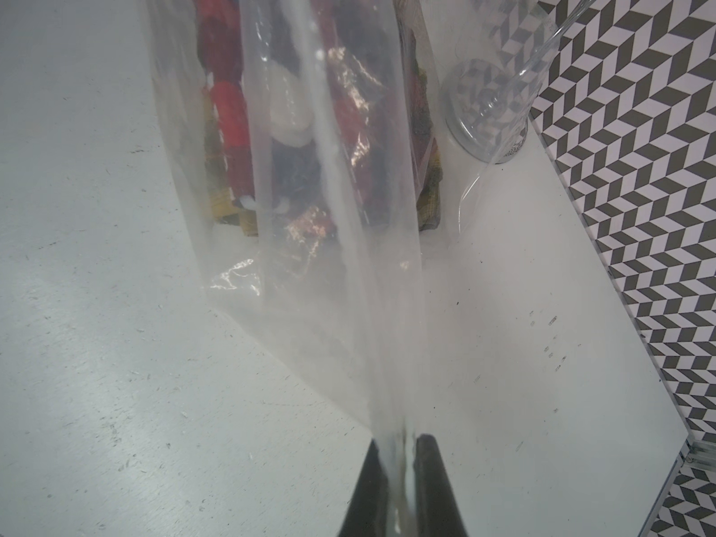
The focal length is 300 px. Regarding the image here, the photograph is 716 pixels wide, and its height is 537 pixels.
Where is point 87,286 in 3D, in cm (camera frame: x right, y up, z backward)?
(-22.0, -1.4, -25.7)

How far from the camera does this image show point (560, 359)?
431 mm

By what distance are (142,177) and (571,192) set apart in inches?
23.44

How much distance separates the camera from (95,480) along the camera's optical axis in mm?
232

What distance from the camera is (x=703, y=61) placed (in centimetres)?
31.4

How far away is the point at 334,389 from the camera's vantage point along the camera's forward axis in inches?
11.19

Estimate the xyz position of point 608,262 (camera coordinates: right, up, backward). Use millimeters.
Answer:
(422, 9, -484)

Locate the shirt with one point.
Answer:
(230, 117)

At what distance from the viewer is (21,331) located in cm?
23.8

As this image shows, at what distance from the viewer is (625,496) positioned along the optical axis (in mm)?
439

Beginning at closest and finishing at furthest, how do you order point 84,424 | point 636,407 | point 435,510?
point 435,510 → point 84,424 → point 636,407

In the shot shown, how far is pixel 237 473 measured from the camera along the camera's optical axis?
10.39 inches

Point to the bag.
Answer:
(327, 279)

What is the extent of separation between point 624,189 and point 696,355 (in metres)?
0.27

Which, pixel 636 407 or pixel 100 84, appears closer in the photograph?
pixel 100 84

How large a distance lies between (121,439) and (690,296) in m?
0.70

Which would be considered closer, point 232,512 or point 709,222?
point 232,512

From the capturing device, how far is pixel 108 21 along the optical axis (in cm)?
30.2

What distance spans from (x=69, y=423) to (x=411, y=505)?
0.29m
